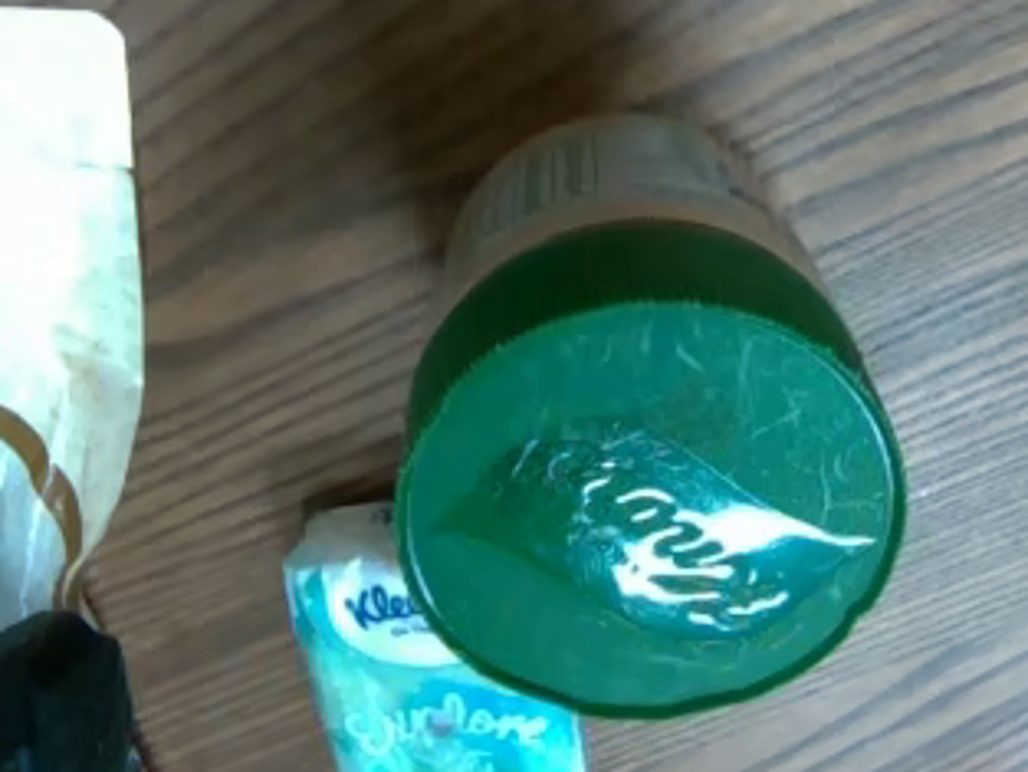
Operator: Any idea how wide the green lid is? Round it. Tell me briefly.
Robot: About 0.06 m across.
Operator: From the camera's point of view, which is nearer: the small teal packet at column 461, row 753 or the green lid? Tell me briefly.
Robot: It's the green lid.
